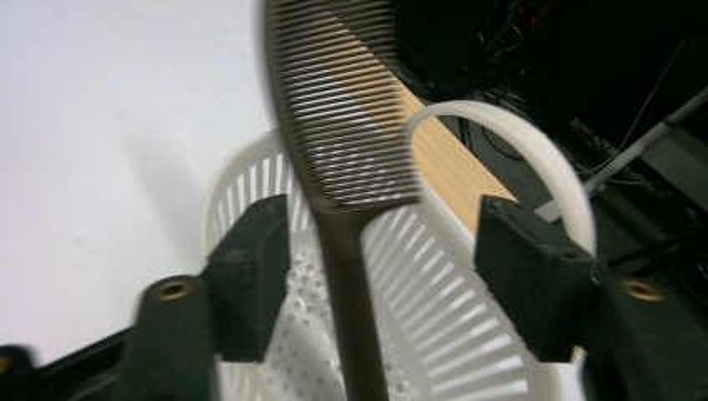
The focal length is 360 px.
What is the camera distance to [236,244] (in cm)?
7.1

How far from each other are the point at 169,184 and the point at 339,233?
187mm

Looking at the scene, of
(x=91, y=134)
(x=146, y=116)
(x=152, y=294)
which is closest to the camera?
(x=152, y=294)

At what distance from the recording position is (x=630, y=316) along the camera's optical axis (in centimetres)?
5.8

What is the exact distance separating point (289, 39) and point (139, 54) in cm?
27.3

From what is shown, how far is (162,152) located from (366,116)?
20.4cm

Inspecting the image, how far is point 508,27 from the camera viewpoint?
1.56 meters

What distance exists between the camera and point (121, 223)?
206 mm

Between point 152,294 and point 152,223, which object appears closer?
point 152,294

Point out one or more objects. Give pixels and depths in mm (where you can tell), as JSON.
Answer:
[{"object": "basket", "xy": [434, 333]}, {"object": "comb", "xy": [348, 126], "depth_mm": 88}]

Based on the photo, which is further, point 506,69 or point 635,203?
point 506,69

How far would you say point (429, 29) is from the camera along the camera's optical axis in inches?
58.57

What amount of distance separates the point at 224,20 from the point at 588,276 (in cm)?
38.5

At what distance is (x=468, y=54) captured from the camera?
5.300ft

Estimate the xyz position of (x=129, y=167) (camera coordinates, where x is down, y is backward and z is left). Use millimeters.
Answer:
(-20, -229, 142)

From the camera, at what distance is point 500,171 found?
1398 millimetres

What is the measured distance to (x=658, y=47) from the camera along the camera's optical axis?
1223 millimetres

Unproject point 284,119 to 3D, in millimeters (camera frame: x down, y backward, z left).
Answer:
(-20, -90, 17)
